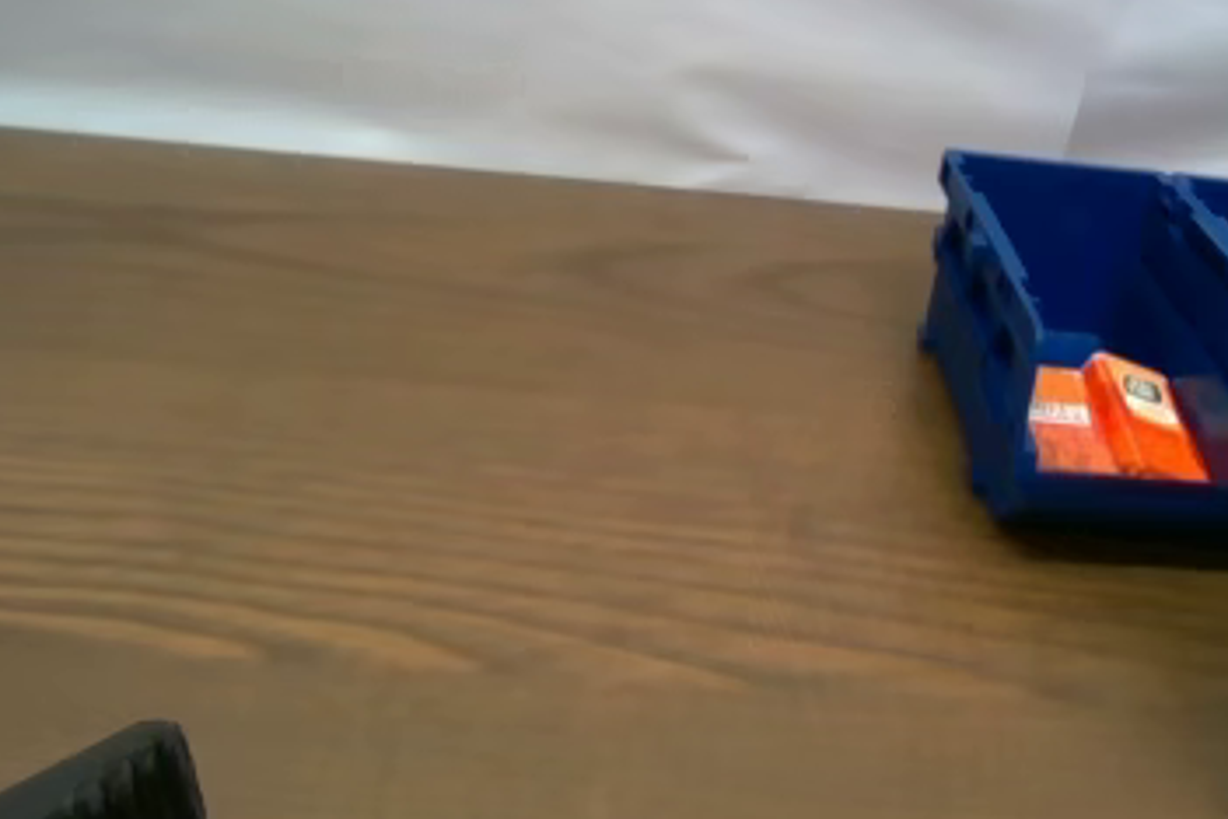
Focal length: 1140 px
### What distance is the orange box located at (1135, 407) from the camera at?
42.0 cm

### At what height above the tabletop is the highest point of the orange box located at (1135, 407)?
4.0 cm

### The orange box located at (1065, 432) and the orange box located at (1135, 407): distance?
3.8 cm

